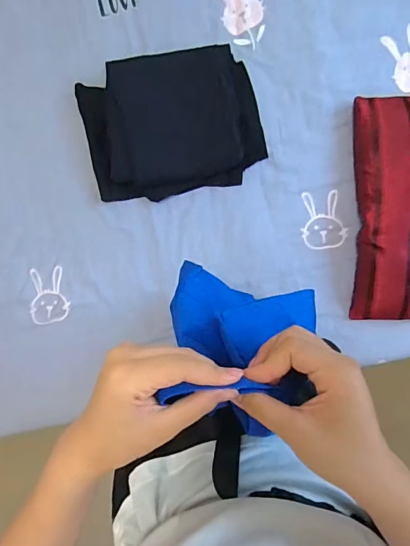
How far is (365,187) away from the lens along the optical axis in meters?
0.817

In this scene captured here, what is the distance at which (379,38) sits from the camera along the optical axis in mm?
841

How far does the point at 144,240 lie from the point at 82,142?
238mm

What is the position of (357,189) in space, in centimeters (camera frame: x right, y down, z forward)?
(30.3, -16.7, 83.3)

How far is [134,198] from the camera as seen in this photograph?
857 millimetres

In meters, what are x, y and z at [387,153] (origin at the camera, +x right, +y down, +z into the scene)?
(0.341, -0.223, 0.785)

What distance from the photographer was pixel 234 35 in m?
0.857

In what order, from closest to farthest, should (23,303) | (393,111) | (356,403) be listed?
(356,403), (393,111), (23,303)

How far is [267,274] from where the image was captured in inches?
33.78

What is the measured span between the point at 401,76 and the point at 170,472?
84.7 centimetres

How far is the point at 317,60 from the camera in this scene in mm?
842

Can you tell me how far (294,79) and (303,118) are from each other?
0.257ft

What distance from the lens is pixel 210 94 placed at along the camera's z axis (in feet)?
2.586

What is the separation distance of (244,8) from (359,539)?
3.008ft

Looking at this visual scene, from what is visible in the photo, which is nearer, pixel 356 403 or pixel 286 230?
pixel 356 403

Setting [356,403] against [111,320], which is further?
[111,320]

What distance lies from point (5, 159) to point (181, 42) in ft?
1.461

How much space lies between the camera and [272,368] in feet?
0.882

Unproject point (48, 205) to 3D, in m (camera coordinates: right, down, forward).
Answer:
(-0.335, -0.144, 0.877)

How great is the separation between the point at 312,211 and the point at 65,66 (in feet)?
1.950

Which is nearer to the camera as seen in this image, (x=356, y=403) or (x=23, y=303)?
(x=356, y=403)

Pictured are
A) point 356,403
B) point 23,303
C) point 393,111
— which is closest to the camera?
point 356,403

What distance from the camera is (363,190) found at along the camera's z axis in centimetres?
82.1
